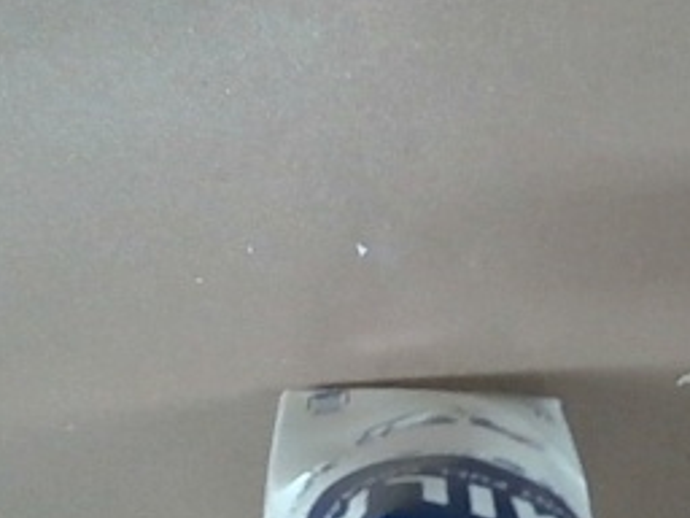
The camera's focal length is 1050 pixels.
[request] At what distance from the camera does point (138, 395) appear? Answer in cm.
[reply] About 30.6 centimeters.
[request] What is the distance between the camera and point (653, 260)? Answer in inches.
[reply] About 10.8 inches.
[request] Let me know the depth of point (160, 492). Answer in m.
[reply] About 0.309 meters.
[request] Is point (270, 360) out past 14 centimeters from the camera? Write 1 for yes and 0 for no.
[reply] 1
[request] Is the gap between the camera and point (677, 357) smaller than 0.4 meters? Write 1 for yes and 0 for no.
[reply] 1
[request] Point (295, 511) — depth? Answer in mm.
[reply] About 214 millimeters.
